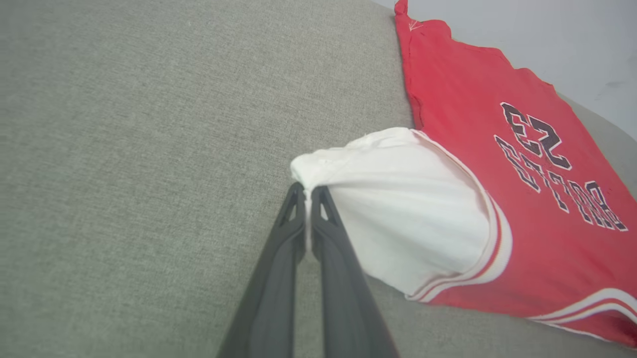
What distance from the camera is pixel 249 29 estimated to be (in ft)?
0.778

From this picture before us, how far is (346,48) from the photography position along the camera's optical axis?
0.265m

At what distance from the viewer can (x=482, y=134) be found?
252 mm

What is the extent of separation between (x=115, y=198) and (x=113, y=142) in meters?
0.038

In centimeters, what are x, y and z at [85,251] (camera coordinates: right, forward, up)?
(-12.9, 13.1, -4.5)

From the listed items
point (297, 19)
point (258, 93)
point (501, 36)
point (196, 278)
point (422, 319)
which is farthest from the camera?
point (501, 36)

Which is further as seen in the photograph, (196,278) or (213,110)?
(213,110)

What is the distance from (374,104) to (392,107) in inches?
0.78

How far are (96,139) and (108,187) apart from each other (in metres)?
0.034

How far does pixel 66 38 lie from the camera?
180mm

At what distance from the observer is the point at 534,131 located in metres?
0.292

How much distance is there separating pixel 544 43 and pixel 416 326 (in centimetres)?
75.6

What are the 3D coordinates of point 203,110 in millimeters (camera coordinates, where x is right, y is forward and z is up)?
(-83, 179, 44)

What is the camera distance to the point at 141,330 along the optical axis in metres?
0.124

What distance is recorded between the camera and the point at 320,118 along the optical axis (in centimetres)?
20.4

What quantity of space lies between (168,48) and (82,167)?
4.49 inches

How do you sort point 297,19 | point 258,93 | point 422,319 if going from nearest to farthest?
point 422,319 → point 258,93 → point 297,19

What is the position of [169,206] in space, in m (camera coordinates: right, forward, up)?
(-0.090, 0.148, -0.022)

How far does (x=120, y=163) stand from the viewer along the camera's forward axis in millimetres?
150

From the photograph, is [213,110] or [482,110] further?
[482,110]

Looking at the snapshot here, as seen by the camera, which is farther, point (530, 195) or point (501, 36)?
point (501, 36)

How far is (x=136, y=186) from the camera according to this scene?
148 mm

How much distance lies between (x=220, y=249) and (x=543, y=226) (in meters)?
0.265
